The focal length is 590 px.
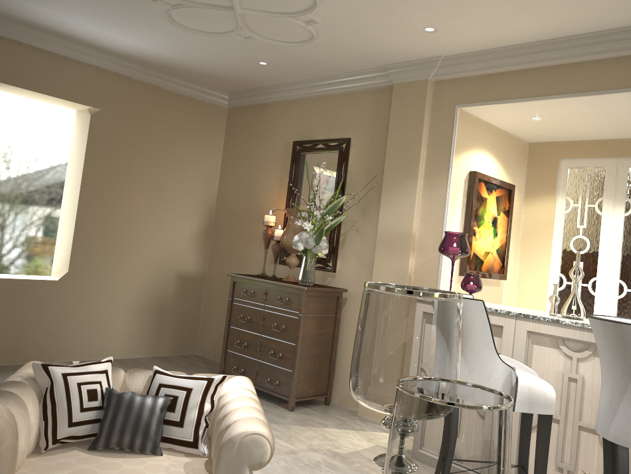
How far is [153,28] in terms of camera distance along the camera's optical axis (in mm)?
3796

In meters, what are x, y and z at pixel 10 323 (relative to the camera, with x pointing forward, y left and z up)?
(4.17, 2.15, -0.61)

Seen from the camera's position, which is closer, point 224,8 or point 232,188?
point 224,8

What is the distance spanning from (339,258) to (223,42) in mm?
1711

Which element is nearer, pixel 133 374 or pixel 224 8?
pixel 133 374

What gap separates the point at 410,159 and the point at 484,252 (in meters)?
0.82

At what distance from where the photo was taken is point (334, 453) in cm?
317

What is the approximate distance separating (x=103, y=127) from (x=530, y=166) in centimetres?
331

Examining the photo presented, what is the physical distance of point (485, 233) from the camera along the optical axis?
13.2 feet

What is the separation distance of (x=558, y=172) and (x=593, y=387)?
2.11 m

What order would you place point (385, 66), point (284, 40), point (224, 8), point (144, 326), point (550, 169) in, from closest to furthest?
point (224, 8) → point (284, 40) → point (385, 66) → point (550, 169) → point (144, 326)

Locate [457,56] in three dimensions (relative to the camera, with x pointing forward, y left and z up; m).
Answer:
(3.70, -0.90, 1.15)

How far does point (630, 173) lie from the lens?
4022 millimetres

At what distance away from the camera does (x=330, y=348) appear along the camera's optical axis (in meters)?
4.11

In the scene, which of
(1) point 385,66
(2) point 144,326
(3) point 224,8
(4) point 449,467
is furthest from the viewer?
(2) point 144,326

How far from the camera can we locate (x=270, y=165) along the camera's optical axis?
491 cm

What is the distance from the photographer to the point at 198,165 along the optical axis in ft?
17.1

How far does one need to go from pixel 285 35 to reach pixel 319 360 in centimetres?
215

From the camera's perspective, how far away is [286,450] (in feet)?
10.3

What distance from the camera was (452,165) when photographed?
12.2ft

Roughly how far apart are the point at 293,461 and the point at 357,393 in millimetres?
1801

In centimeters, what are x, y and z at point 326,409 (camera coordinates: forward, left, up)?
(402, -7, -116)

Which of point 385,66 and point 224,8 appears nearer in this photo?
point 224,8
